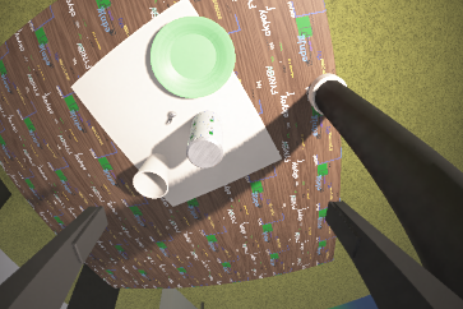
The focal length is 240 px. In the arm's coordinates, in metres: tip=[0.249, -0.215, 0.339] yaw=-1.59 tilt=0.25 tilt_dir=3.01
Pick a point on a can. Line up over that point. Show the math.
Can: pixel (205, 139)
Spot straight below the gripper: (218, 54)
Offset right in the image ≈ -0.023 m
Offset up in the image ≈ -0.122 m
Image right, in the arm's axes = (cos(yaw), sin(yaw)) = (cos(-1.59), sin(-1.59)) = (-0.019, -1.000)
Image up, in the arm's axes = (-sin(yaw), cos(yaw)) = (1.000, -0.019)
Move = offset right × image right + offset up × image up = -0.023 × (-0.019, -1.000) + (-0.122) × (1.000, -0.019) = (-0.122, 0.025) m
New position = tip + move = (0.249, -0.215) + (-0.122, 0.025) = (0.127, -0.190) m
Distance to move = √((-0.122)² + 0.025²) = 0.125 m
Already lined up (within 0.02 m)? 0.125 ≥ 0.02, so no
